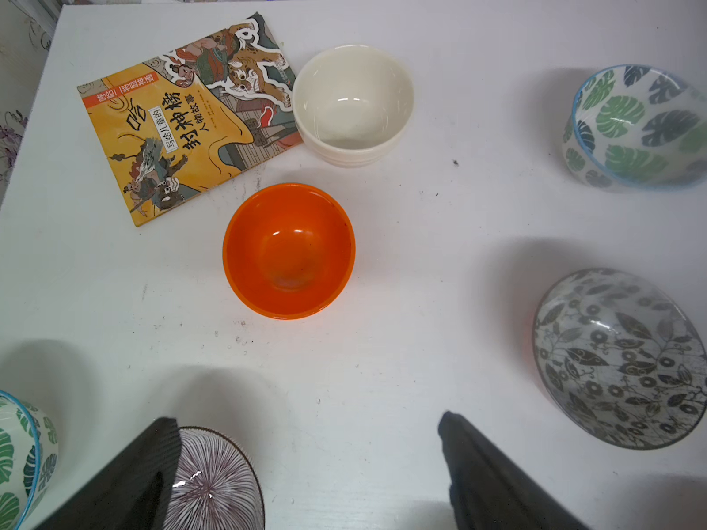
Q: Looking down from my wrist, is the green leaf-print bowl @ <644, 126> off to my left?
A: no
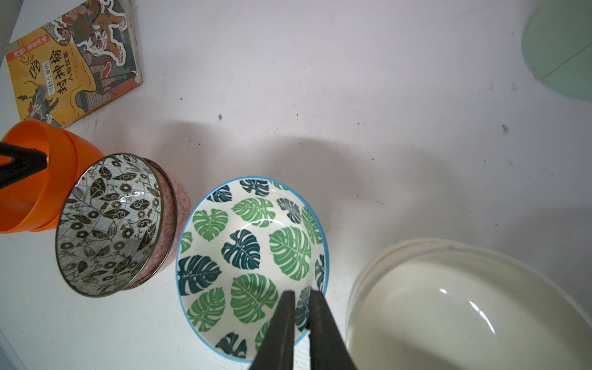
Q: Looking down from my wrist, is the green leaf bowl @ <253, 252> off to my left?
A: yes
